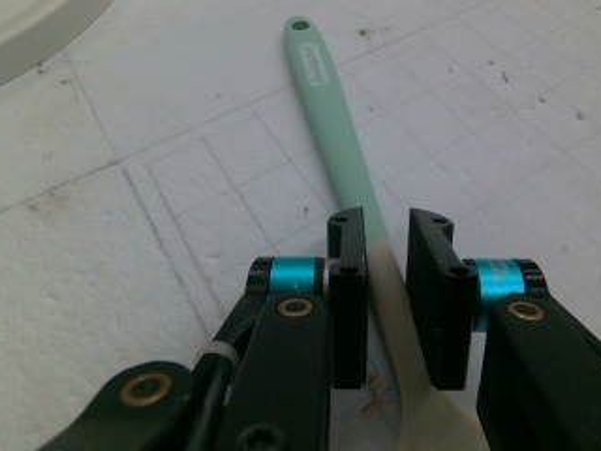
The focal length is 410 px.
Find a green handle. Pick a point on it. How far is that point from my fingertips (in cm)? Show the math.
Where the fingertips would meet: at (384, 248), depth ≈ 11.2 cm
Green handle: at (318, 85), depth ≈ 14.4 cm
Forward = object depth − fingertip depth = 14.4 − 11.2 = 3.2 cm
Right of the fingertips ≈ -2.0 cm
Down from the fingertips ≈ -5.6 cm
Total distance = √(forward² + right² + down²) = √(3.2² + (-2.0)² + (-5.6)²) = 6.8 cm
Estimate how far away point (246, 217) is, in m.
0.12
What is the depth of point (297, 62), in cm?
15.1
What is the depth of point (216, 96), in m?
0.15
